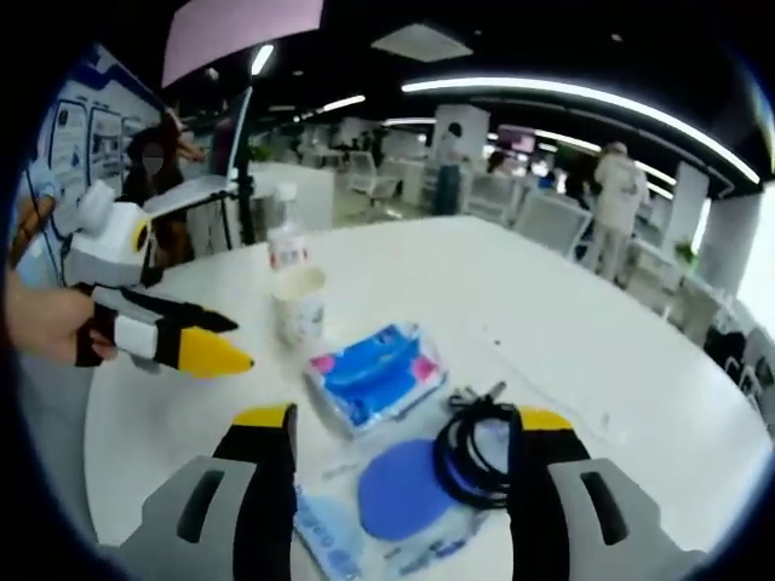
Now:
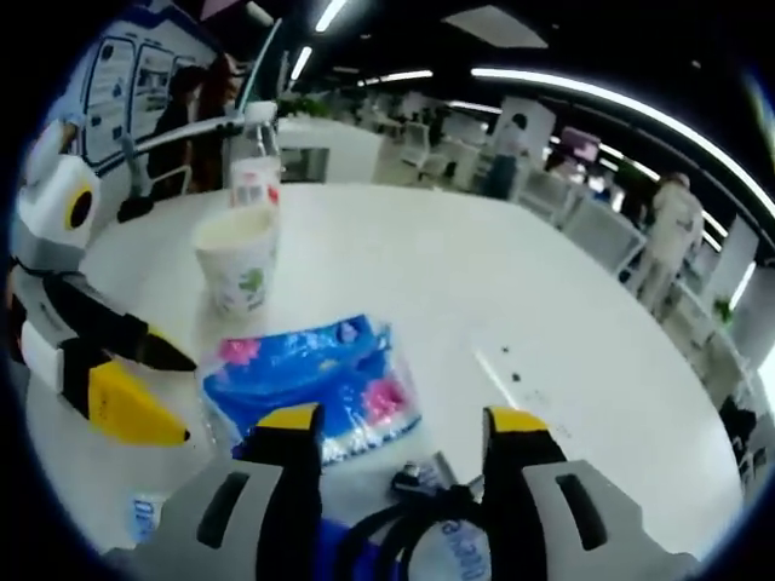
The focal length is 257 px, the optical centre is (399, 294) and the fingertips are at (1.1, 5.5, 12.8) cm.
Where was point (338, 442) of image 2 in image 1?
[406, 397]
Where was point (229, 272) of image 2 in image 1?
[305, 313]
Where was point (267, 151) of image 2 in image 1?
[290, 220]
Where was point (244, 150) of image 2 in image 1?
[273, 222]
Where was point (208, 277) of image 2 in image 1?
[281, 319]
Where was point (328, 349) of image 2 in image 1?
[379, 349]
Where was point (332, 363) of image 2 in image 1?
[387, 357]
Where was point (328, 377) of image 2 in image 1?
[388, 364]
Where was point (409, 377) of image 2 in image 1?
[436, 351]
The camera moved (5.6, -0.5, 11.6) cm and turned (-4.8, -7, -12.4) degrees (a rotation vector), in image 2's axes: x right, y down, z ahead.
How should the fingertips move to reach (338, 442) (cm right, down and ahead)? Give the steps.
Same point in image 1: (406, 397)
Lens distortion: too large to triangulate
Depth by eye ~ 13.7 cm
Right of the camera ~ -3.8 cm
Down from the camera ~ 9.1 cm
From the fingertips = (right, down, depth) - fingertips = (-3.8, 9.1, 13.7) - (1.1, 5.5, 12.8) = (-4.9, 3.6, 0.9) cm
Between the fingers? no
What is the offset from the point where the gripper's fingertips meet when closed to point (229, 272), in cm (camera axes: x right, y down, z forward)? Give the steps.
Same point in image 1: (305, 313)
Lens distortion: too large to triangulate
Depth by eye ~ 15.5 cm
Right of the camera ~ -12.3 cm
Down from the camera ~ -1.6 cm
From the fingertips = (right, down, depth) - fingertips = (-12.3, -1.6, 15.5) - (1.1, 5.5, 12.8) = (-13.4, -7.1, 2.7) cm
Between the fingers? no
